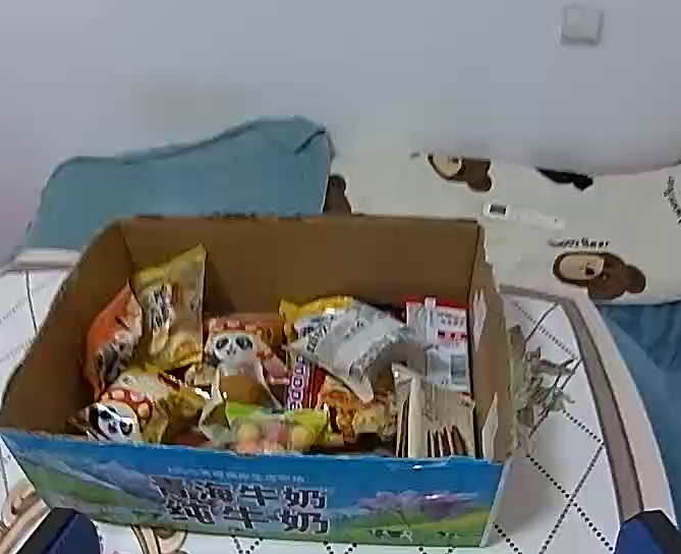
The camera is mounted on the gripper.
What's the distance from my viewpoint to point [217, 80]? Roughly is fine.
Answer:
roughly 1246 mm
What's the distance from my viewpoint to point [393, 275]? Roughly is fine.
Answer:
roughly 542 mm
What's the distance from my viewpoint to point [529, 537]? Roughly is fine.
Answer:
roughly 386 mm
What's the distance from my viewpoint to point [142, 201]? Roughly is fine.
Answer:
roughly 1270 mm
What's the distance from my viewpoint to point [182, 81]? Roughly is fine.
Answer:
roughly 1255 mm
What's the distance from my viewpoint to point [635, 255]? Roughly is fine.
Answer:
roughly 1031 mm
Give me the range from the camera to point [363, 245]. Roughly is fine.
Answer:
roughly 528 mm
